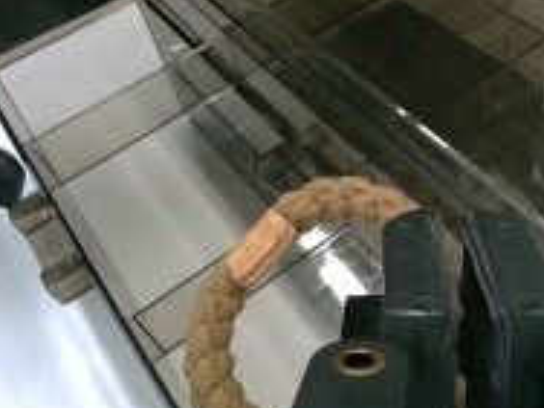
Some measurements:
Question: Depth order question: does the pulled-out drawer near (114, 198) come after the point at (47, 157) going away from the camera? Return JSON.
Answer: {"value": true}

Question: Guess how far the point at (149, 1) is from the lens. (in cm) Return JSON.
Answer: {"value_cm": 26.1}

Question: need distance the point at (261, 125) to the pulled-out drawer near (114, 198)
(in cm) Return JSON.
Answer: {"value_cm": 11.0}

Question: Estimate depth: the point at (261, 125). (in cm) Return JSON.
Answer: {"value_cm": 21.4}

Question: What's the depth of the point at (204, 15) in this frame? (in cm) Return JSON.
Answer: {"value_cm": 20.8}

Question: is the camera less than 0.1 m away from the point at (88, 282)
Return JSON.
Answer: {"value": false}

